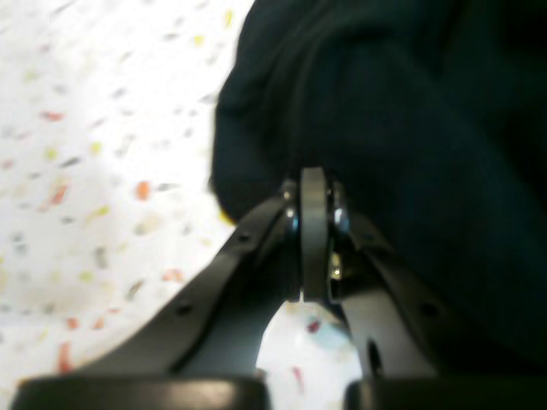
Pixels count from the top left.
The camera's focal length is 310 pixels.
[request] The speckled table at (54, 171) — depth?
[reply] ~23.2 cm.
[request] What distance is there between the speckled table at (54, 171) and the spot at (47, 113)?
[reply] ~4.7 cm.
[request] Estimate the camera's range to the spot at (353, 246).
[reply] ~8.4 cm.
